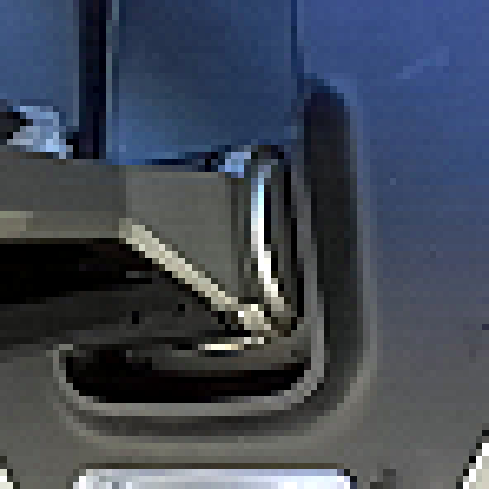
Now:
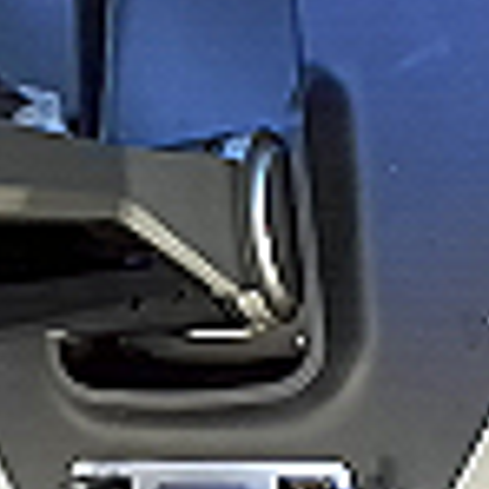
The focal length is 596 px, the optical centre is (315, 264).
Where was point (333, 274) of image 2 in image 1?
[333, 286]
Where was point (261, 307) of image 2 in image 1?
[261, 319]
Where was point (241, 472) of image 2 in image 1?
[243, 484]
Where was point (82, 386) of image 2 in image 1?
[88, 399]
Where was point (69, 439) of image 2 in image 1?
[74, 451]
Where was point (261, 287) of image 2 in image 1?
[261, 300]
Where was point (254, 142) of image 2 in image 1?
[254, 155]
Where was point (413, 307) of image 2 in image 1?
[412, 318]
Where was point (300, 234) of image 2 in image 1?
[300, 247]
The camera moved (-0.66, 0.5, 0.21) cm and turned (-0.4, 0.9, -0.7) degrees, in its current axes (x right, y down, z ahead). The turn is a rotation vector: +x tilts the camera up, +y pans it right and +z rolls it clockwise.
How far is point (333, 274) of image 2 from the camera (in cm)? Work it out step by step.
Same point in image 1: (333, 286)
Lens distortion: small
With the camera's turn undone = (333, 286) rotated by (0.4, -0.9, 0.7) degrees = (323, 282)
Shift in x = 323 - 333 = -10 px
Pixels from centre = 323 - 315 = 8 px
Depth = (focal length × move right - pixels from centre × move ahead) / shift = (596 × (-0.66) - 8 × 0.21) / (-10) = (-393.36 - 1.68) / (-10) = -395.04 / (-10) = 39.5 cm
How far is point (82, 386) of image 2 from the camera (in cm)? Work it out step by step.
Same point in image 1: (88, 399)
Lens distortion: small
With the camera's turn undone = (88, 399) rotated by (0.4, -0.9, 0.7) degrees = (76, 393)
Shift in y = 393 - 386 = 7 px, too small to triangulate
Depth ≈ 43.6 cm
